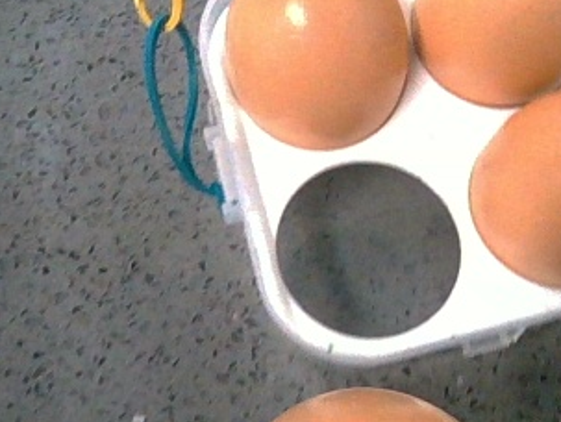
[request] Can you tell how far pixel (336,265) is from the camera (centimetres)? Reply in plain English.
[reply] The camera is 18.7 centimetres from pixel (336,265).
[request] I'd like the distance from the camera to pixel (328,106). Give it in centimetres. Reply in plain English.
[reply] That's 15.4 centimetres.
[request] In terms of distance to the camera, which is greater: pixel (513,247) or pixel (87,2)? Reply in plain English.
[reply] Pixel (87,2) is deeper.
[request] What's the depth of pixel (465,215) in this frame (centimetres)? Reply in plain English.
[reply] It's roughly 16.1 centimetres from the lens.
